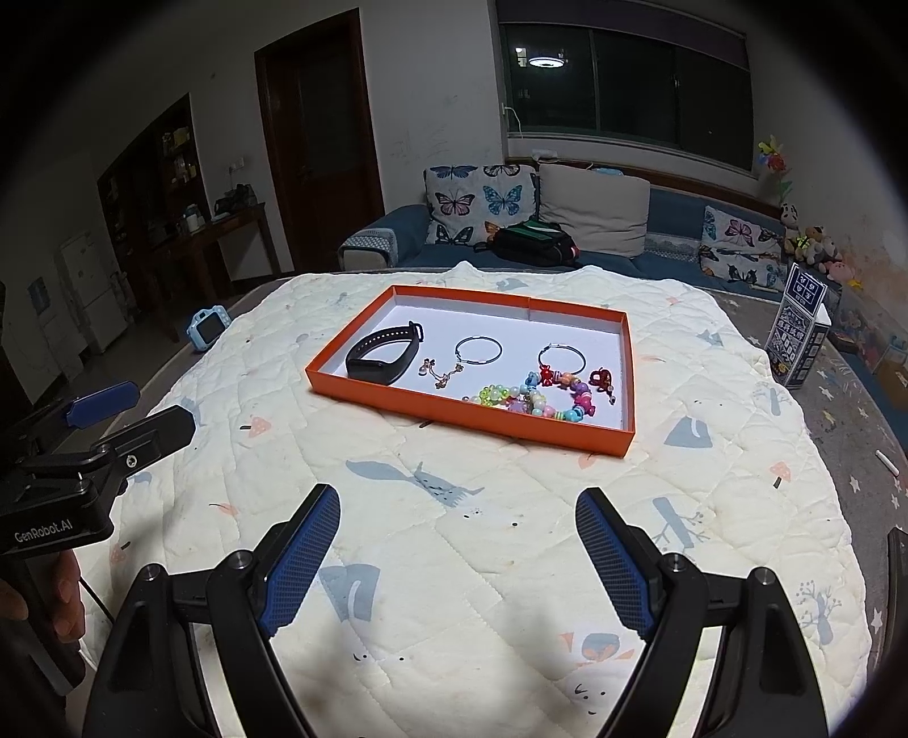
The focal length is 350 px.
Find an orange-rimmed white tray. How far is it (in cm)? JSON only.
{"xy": [521, 324], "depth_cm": 40.3}
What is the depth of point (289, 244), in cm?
231.3
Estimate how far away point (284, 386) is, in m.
0.351
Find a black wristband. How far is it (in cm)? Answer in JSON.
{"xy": [370, 370], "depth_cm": 32.6}
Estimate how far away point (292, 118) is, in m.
1.769
